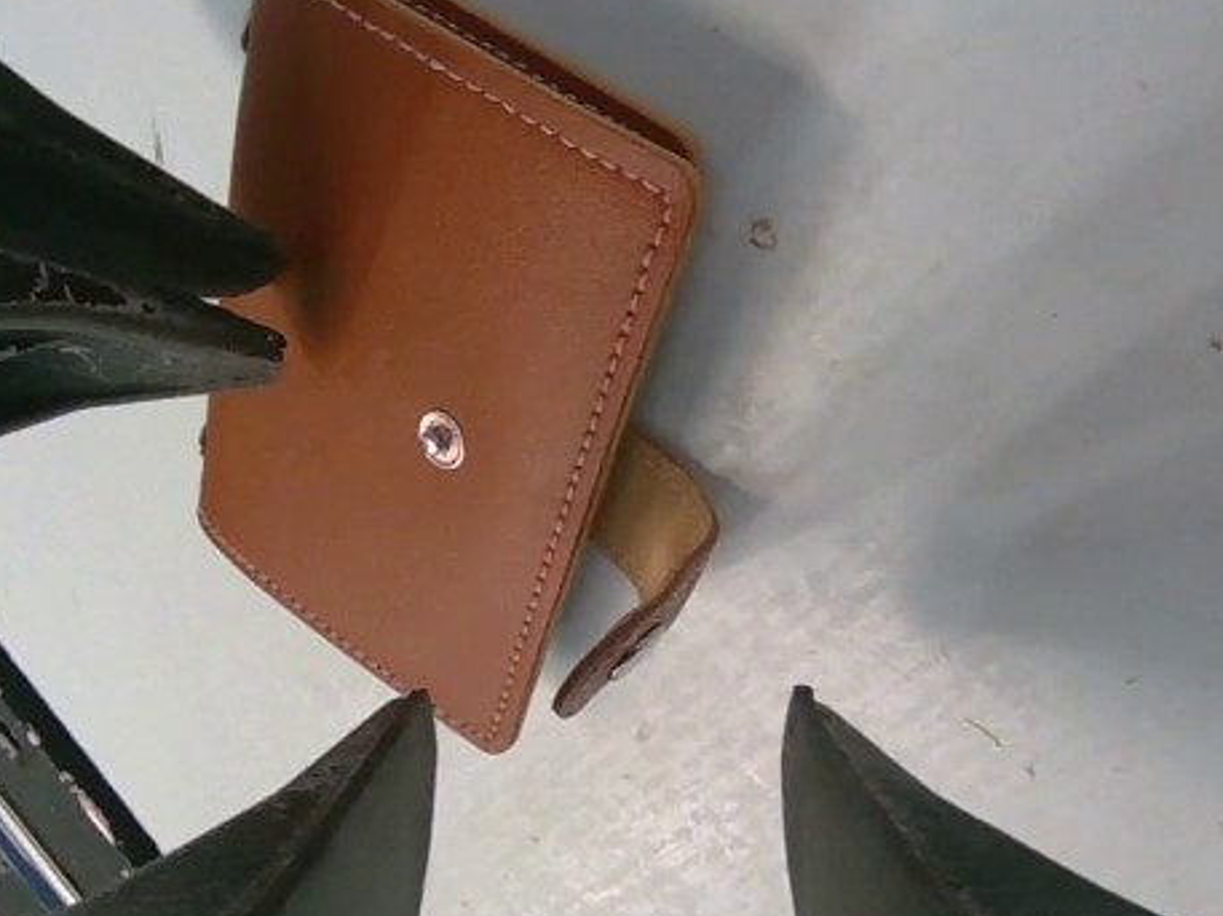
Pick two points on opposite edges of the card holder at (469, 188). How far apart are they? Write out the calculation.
Real size ≈ 10.4 cm
Edge pixels: (437, 707), (507, 34)
Size in the image = √((507 − 437)² + (707 − 34)²) = 677 px
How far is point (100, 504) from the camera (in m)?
0.258
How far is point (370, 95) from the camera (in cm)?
15.2
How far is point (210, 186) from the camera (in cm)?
19.7
